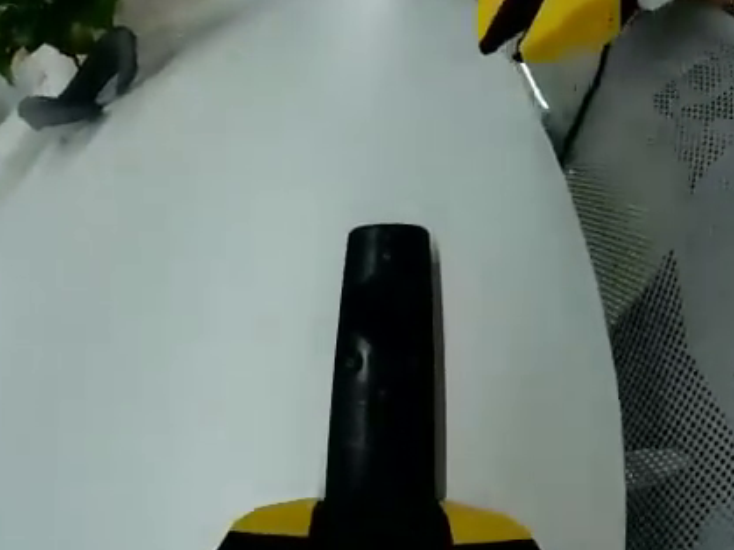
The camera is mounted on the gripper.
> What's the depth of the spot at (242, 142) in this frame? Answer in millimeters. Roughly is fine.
242 millimeters
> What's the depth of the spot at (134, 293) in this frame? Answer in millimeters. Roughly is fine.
178 millimeters
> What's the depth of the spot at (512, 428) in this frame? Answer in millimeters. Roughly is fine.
128 millimeters
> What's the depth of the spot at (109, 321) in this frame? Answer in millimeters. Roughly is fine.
169 millimeters
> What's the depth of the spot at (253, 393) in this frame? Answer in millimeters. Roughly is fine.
144 millimeters
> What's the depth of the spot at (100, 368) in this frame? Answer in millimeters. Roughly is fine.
154 millimeters
